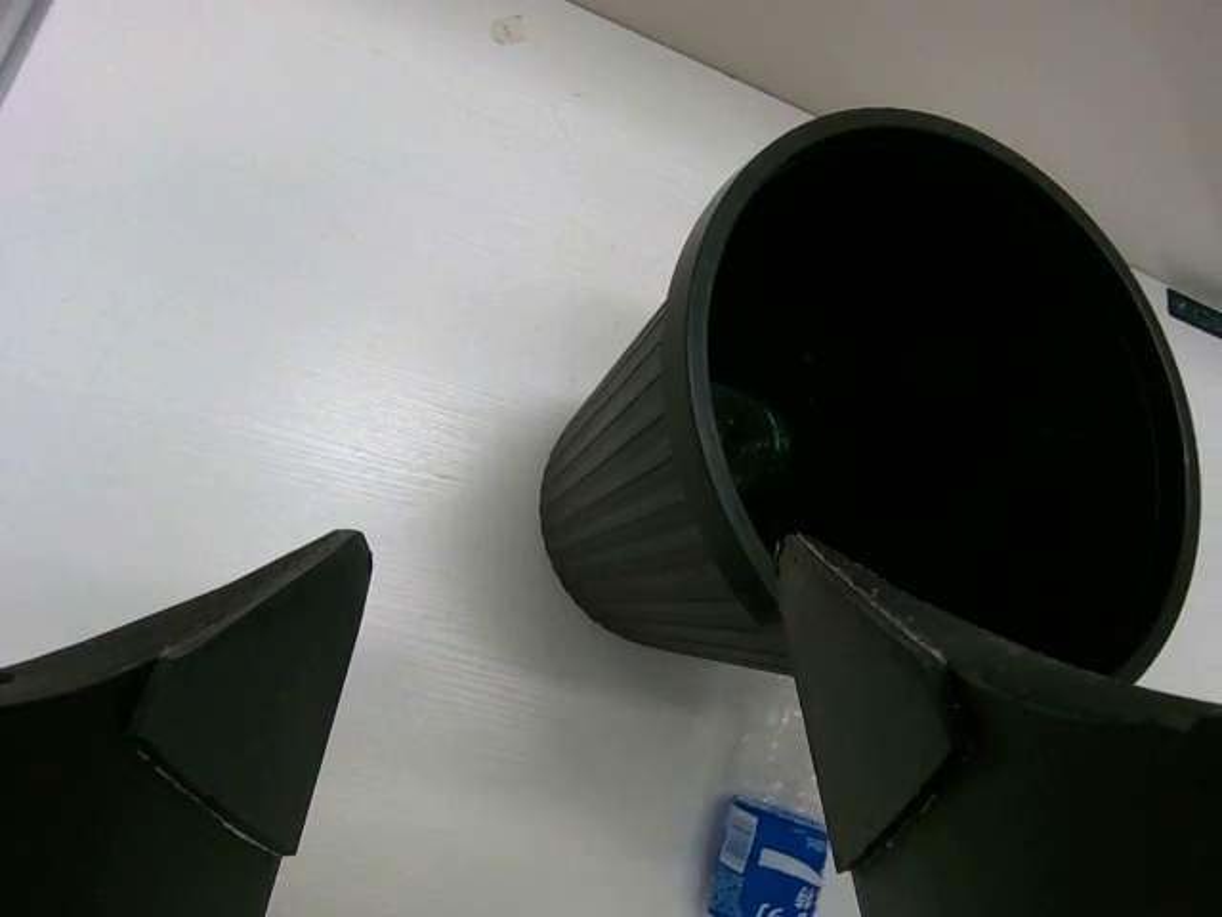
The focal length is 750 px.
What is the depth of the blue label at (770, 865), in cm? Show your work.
True size: about 5.9 cm
Opposite edges: (721, 855), (822, 876)
Size in the image = sqrt((822 - 721)^2 + (876 - 855)^2) = 103 px
Depth = focal length * true size / size in the image = 750 * 5.9 / 103 = 43.0 cm
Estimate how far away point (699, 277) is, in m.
0.245
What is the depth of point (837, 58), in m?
0.603
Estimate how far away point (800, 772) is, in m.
0.509
